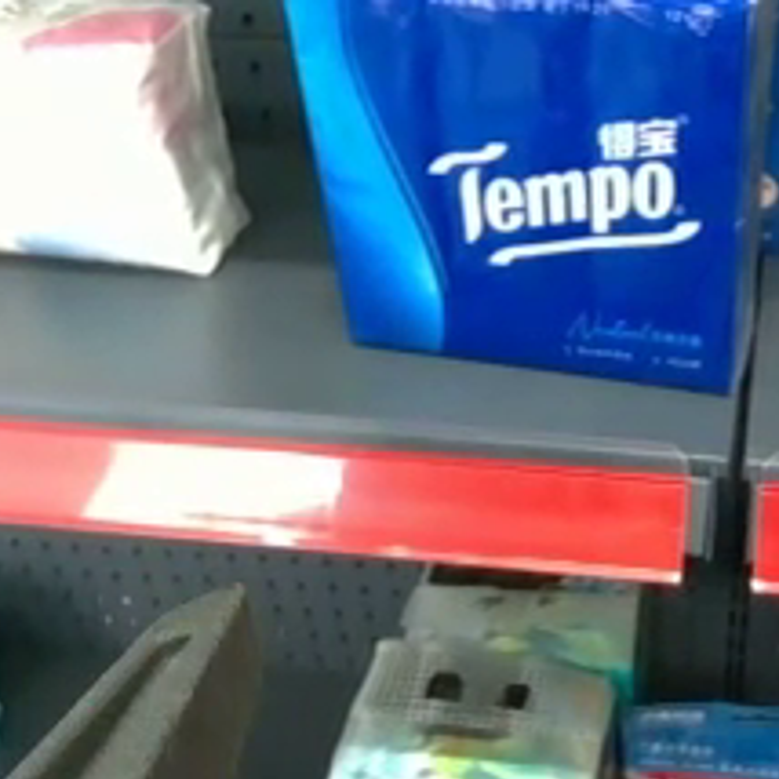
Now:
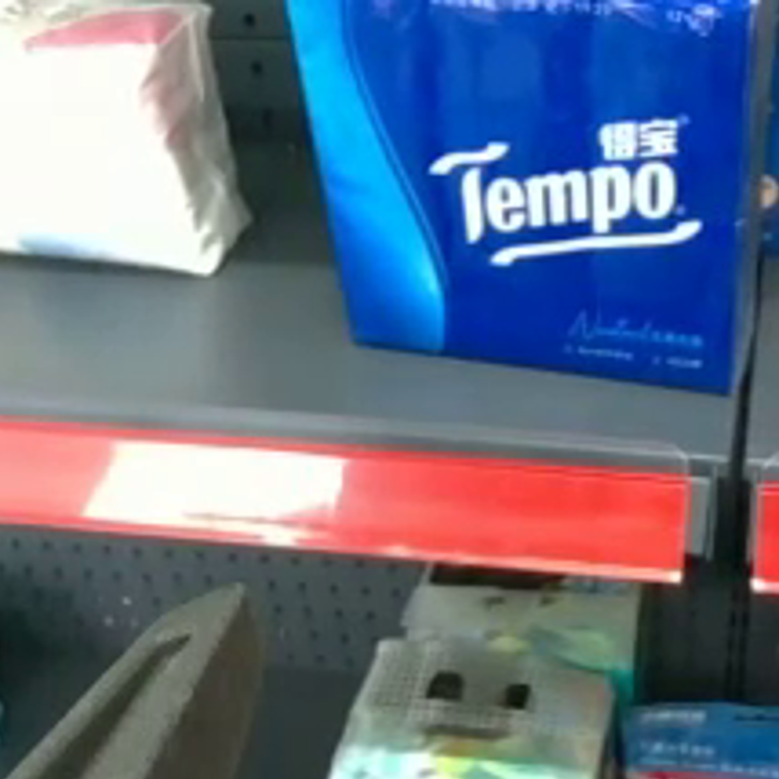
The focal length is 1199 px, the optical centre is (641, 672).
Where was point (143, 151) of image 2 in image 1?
[141, 150]
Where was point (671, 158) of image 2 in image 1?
[670, 158]
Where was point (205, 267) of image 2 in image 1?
[203, 267]
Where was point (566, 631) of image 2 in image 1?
[564, 631]
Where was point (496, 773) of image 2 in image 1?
[495, 773]
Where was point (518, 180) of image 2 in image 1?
[517, 180]
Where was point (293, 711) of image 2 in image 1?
[292, 711]
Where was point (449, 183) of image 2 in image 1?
[447, 183]
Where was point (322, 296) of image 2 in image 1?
[320, 296]
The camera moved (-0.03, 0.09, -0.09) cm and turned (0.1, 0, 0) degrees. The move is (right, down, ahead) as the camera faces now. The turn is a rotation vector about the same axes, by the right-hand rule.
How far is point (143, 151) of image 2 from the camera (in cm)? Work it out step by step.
In image 1: (141, 150)
Lens distortion: small
With the camera's turn undone = (141, 150) rotated by (-0.1, 0, 0) degrees = (141, 152)
Parallax in x = 141 − 143 = -2 px, too small to triangulate
Depth by eye ≈ 49.4 cm
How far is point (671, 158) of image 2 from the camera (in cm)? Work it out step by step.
In image 1: (670, 158)
Lens distortion: small
With the camera's turn undone = (670, 158) rotated by (-0.1, 0, 0) degrees = (670, 160)
Parallax in y = 160 − 158 = 2 px, too small to triangulate
Depth by eye ≈ 40.4 cm
